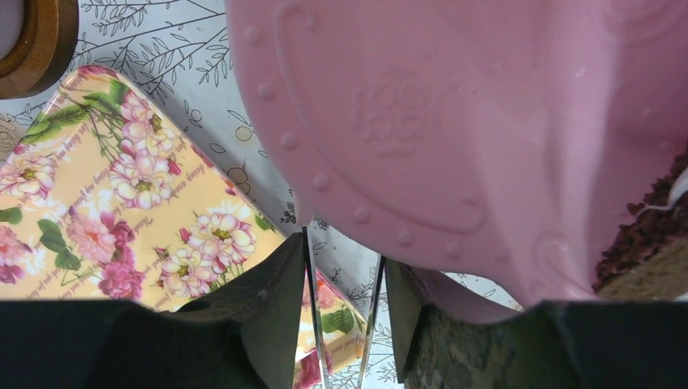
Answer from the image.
Query: Tell me how far into the scene point (375, 145) sits, measured from the camera.
a) 11 cm
b) 20 cm
c) 7 cm
Result: c
Query: Which one's further back, point (378, 348) or point (210, 200)?
a) point (378, 348)
b) point (210, 200)
Result: a
Query: When you look at this photo, can you tell me which of the two, point (262, 224) or point (592, 320), is positioned farther away from the camera that took it?
a) point (262, 224)
b) point (592, 320)
Result: a
Query: How much distance separates the camera from point (83, 47)?
a) 10 cm
b) 18 cm
Result: b
